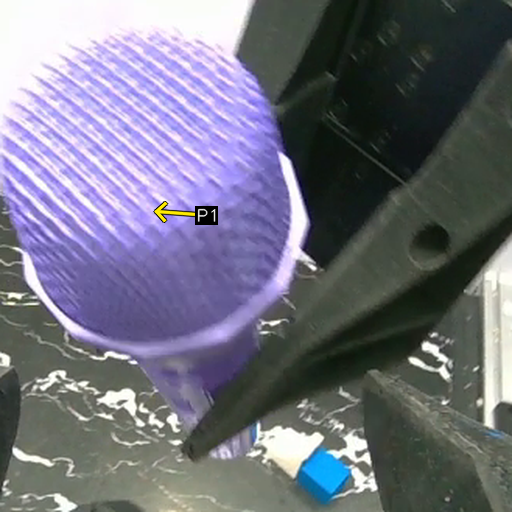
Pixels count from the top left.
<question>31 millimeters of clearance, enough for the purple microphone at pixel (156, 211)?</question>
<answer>No</answer>
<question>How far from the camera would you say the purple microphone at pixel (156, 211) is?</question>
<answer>81 millimeters</answer>
